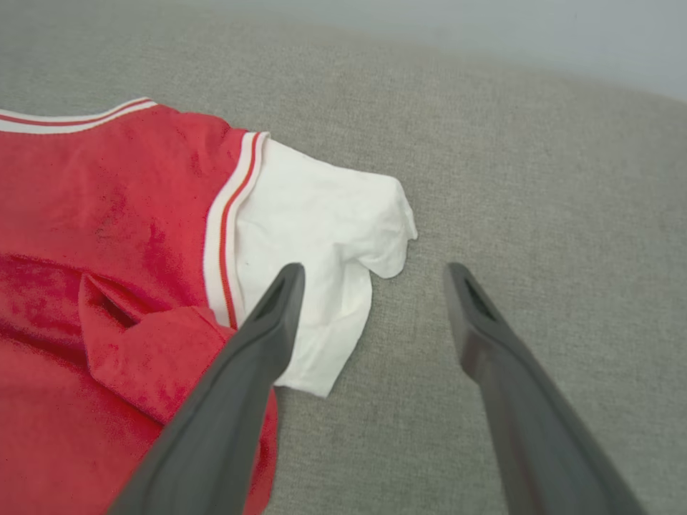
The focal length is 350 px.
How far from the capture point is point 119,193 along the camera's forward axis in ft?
0.695

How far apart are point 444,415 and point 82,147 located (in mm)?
269

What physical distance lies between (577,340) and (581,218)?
0.271 ft

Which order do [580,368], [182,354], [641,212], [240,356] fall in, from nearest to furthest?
[240,356] < [182,354] < [580,368] < [641,212]

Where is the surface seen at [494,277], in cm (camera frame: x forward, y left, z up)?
(19.9, -8.9, -1.1)

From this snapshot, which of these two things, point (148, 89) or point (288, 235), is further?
point (148, 89)

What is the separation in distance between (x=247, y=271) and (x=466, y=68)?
0.788 feet

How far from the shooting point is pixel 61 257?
18.8cm

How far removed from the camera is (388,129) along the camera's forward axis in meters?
0.241

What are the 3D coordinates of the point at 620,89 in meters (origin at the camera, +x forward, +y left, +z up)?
(0.284, -0.246, 0.150)

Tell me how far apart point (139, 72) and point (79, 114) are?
5.2 cm

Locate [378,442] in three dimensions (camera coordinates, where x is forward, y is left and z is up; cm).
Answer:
(16.7, -1.7, -8.9)

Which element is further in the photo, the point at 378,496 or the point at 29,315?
the point at 29,315

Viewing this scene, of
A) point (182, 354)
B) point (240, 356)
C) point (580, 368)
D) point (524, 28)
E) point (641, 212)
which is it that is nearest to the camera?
point (240, 356)

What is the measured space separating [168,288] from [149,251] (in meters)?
0.027

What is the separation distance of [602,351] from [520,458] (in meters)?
0.170

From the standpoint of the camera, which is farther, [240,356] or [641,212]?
[641,212]

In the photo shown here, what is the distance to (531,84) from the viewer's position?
0.273 meters

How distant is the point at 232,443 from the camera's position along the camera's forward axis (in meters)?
0.064

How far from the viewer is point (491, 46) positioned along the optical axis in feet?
1.385

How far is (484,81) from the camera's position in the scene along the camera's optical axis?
269mm

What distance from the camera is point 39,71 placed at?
260 millimetres

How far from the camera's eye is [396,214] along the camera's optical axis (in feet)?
0.604
